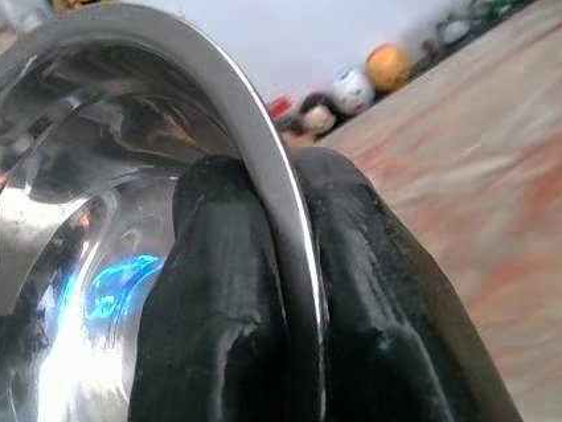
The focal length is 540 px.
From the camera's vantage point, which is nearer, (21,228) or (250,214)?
(250,214)

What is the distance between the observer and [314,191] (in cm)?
7.2

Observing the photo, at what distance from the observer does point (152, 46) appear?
9.2 centimetres

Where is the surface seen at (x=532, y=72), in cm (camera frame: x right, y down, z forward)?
(26.0, -14.5, 58.3)

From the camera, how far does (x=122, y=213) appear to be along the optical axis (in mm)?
147

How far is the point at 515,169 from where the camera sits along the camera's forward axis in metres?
0.46

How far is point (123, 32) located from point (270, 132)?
0.04 meters

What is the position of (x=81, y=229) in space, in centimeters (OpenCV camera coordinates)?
(-5.9, 0.5, 15.1)

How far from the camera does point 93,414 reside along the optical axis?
5.59 inches

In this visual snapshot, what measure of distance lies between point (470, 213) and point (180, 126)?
1.220 feet

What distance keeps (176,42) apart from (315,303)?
5.0 cm

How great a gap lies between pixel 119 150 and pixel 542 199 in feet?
1.17

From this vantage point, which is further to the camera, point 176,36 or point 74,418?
point 74,418

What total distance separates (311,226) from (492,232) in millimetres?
379

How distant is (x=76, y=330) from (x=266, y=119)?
106 millimetres

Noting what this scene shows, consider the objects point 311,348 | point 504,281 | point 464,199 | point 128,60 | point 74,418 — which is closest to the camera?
point 311,348

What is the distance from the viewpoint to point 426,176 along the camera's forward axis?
546mm

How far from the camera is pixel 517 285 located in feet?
1.15

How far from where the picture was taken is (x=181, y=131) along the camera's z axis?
124 mm

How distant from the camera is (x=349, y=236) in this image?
64 mm

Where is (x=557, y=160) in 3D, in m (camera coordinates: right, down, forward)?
(0.212, -0.039, 0.434)

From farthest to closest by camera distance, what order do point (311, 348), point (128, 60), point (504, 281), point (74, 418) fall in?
point (504, 281)
point (74, 418)
point (128, 60)
point (311, 348)
